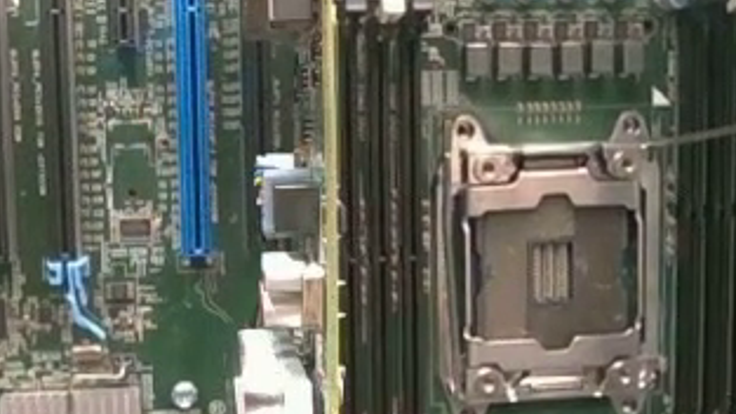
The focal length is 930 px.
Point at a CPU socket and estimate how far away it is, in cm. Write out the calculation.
Position in the image: (549, 257)
Edges: (547, 147), (547, 398)
Size in pixels = 398 - 147 = 251 px
Actual size ~ 8.2 cm
Distance from the camera = focal length * actual size / size in pixels = 930 * 8.2 / 251 = 30.4 cm
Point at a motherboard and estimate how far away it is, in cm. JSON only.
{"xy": [67, 147], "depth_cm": 28.9}
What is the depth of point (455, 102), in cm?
29.8
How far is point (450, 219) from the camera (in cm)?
29.2
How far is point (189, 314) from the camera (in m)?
0.30
